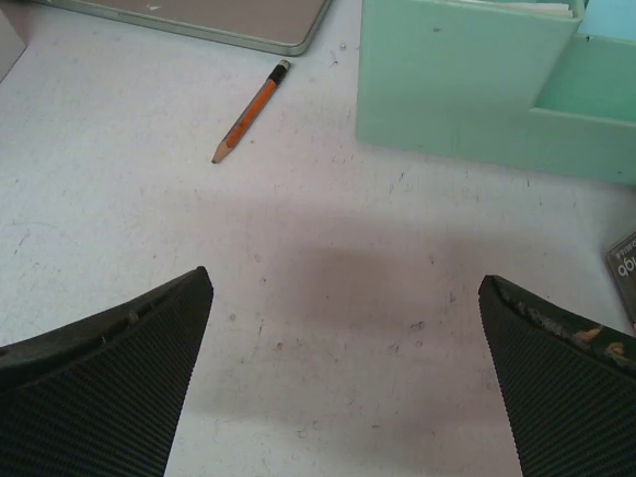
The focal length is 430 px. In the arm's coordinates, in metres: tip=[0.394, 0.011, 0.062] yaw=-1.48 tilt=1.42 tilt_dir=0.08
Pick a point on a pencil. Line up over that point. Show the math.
Pencil: at (261, 99)
Going straight down, the gripper lands at: (341, 331)
Gap right in the picture ≈ -0.050 m
Gap up in the picture ≈ 0.135 m
Picture right, in the arm's axes = (cos(yaw), sin(yaw)) = (cos(-1.48), sin(-1.48)) = (0.091, -0.996)
Picture up, in the arm's axes = (-sin(yaw), cos(yaw)) = (0.996, 0.091)
Move = gap right * picture right + gap up * picture up = -0.050 * (0.091, -0.996) + 0.135 * (0.996, 0.091) = (0.130, 0.062) m
Target = tip + move = (0.394, 0.011) + (0.130, 0.062) = (0.524, 0.073) m
Distance to move = sqrt(0.130^2 + 0.062^2) = 0.144 m
Lined up before the move (within 0.02 m)? 0.144 >= 0.02, so no
